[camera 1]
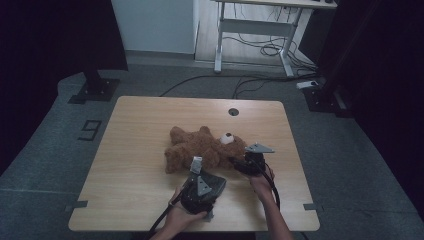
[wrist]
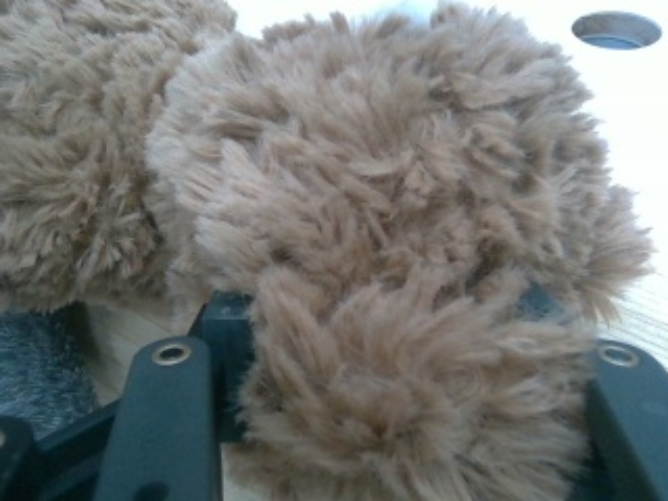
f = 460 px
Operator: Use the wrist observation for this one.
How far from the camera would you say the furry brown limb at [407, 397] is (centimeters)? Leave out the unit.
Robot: 7.0
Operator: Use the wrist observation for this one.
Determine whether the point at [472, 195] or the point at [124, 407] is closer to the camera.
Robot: point at [124, 407]
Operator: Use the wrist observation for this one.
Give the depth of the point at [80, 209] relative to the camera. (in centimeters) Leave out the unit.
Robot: 12.8
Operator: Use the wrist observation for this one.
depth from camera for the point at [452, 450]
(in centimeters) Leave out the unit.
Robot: 6.8
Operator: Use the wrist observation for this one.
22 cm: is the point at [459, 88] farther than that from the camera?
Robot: Nope.
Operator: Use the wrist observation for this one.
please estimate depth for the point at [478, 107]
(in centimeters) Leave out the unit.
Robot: 8.7
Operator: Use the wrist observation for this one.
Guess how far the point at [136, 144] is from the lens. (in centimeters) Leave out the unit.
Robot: 13.2
